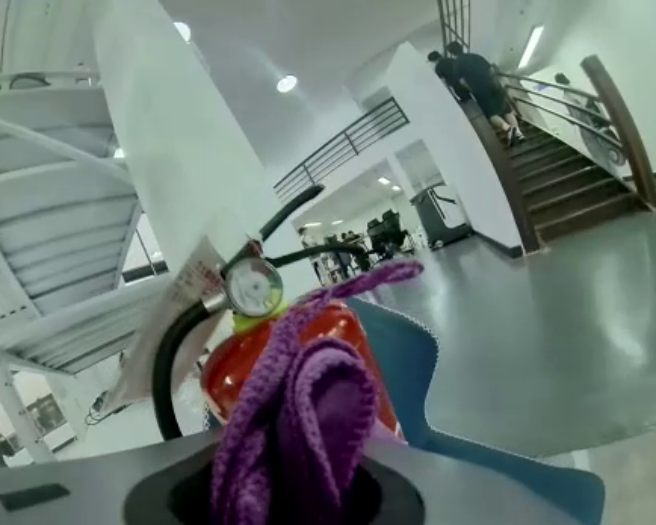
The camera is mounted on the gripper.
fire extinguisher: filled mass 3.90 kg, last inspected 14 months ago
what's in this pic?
A gripper-mounted camera view of a purple knitted cloth in front of a red fire extinguisher, inside a large white hall with a staircase.
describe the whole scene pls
A purple knitted cloth is at the gripper in the foreground, with a red fire extinguisher with a round gauge and a blue surface just behind it. Beyond that is a bright indoor space with white walls and a shiny grey floor, tilted in the frame. People in dark clothes are on the stairs at upper right, and white metal framework is on the left.
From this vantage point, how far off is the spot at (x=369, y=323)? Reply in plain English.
The spot at (x=369, y=323) is at a depth of 40.5cm.
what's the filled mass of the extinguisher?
The extinguisher's filled mass is 3.90 kg.
